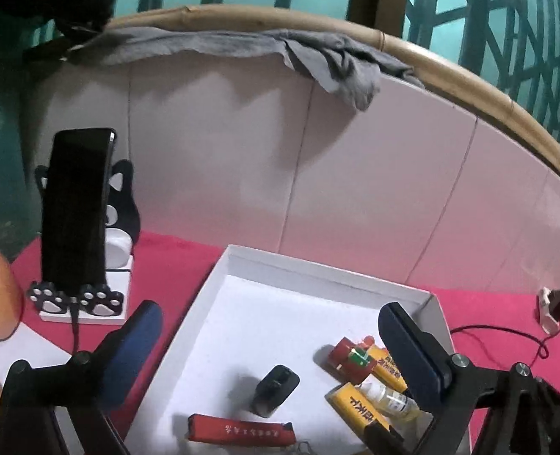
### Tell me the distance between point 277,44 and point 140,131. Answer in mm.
roughly 173 millimetres

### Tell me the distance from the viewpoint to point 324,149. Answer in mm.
roughly 258 millimetres

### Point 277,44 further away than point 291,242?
no

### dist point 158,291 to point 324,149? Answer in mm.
roughly 228 millimetres

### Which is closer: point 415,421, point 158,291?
point 415,421

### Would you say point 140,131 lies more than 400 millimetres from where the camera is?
no

